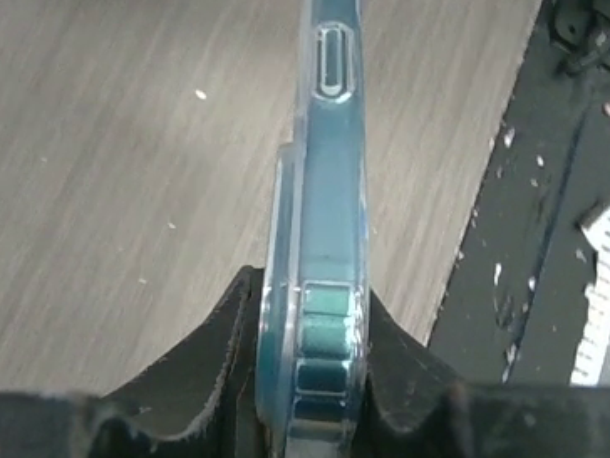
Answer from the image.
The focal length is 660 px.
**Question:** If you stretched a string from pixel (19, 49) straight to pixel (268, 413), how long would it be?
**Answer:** 0.339 metres.

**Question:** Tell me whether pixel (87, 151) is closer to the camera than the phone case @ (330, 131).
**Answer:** No.

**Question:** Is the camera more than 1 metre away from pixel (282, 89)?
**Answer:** No.

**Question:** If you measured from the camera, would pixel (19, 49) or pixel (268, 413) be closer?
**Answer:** Pixel (268, 413).

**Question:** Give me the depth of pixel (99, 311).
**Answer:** 0.358 metres.

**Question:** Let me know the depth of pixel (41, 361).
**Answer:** 0.347 metres.

